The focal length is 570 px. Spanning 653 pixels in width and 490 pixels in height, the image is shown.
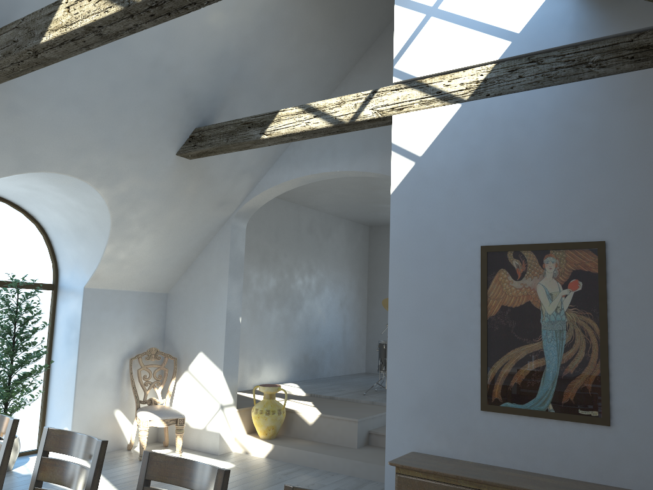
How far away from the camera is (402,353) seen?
3.92 metres

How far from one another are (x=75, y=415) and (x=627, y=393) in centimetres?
531

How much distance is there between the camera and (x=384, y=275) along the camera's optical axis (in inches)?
444

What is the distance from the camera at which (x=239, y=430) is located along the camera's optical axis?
6.67 metres

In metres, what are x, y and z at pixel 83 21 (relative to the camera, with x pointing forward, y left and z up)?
(3.05, 1.31, 1.21)

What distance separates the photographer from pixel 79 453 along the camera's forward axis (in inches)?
104

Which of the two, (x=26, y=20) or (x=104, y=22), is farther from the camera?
(x=26, y=20)

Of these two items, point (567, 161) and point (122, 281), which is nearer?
point (567, 161)

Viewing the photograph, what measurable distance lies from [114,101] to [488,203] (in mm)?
3120

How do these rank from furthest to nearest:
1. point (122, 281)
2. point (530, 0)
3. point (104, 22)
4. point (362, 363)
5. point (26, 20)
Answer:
1. point (362, 363)
2. point (122, 281)
3. point (530, 0)
4. point (26, 20)
5. point (104, 22)

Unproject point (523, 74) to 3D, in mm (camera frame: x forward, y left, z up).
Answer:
(3711, -1291, 1120)

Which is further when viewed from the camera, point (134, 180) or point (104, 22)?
point (134, 180)

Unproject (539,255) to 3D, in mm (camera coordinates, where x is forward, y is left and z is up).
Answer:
(3494, -1314, -65)

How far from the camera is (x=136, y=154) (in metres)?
5.22

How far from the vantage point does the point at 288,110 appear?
478 centimetres

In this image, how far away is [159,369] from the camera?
674 centimetres

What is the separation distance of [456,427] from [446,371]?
361mm

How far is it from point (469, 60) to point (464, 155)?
26.7 inches

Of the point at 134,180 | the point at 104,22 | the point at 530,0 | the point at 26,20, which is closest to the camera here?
the point at 104,22

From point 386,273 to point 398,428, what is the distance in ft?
24.5

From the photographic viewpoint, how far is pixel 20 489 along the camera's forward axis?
4940 millimetres

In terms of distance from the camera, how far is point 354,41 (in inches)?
225

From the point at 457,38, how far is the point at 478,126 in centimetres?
68
